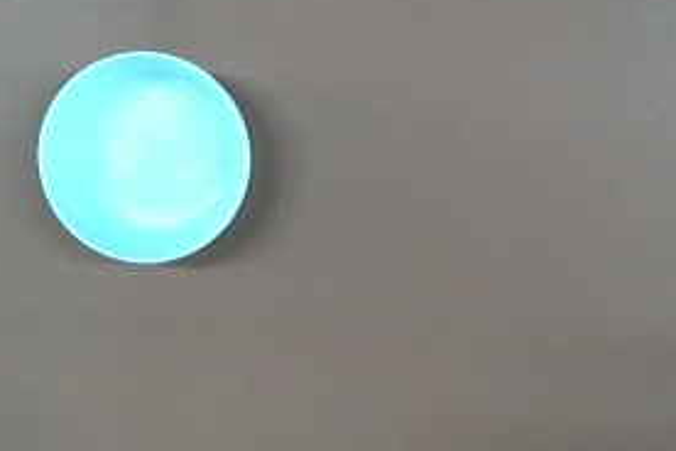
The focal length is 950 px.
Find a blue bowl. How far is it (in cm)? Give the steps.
Position in the image: (145, 148)
Edges: (37, 158), (248, 158)
Size in pixels = 248 - 37 = 211 px
Physical size: about 12.0 cm
Distance from the camera = focal length * physical size / size in pixels = 950 * 12.0 / 211 = 54.0 cm
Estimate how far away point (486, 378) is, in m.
0.591
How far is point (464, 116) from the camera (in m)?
0.576
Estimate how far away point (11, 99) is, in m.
0.575
